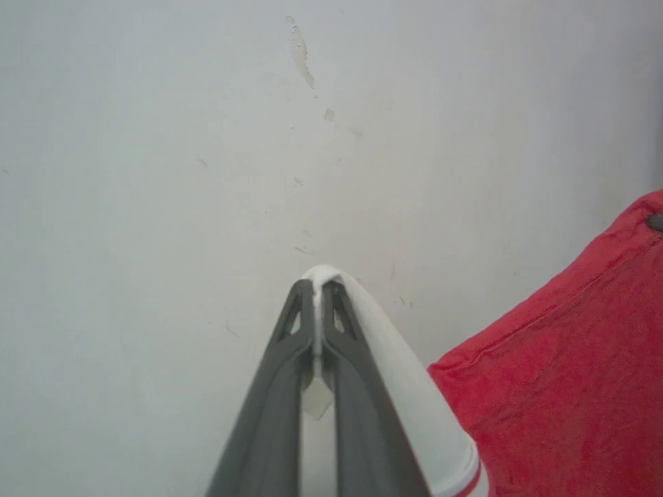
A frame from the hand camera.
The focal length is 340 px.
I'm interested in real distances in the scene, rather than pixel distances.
Operator: how far away is the point at (x=70, y=188) from the point at (x=514, y=118)
No need to be exact. Don't use digits.
Robot: sixty-five centimetres
Operator: how far away is the point at (x=559, y=174) from the point at (x=344, y=223)
No need to be exact. Don't use digits.
Robot: forty-four centimetres
Operator: how far away is the point at (x=165, y=197) from the point at (x=1, y=33)
No need to be exact. Don't use digits.
Robot: twenty-three centimetres
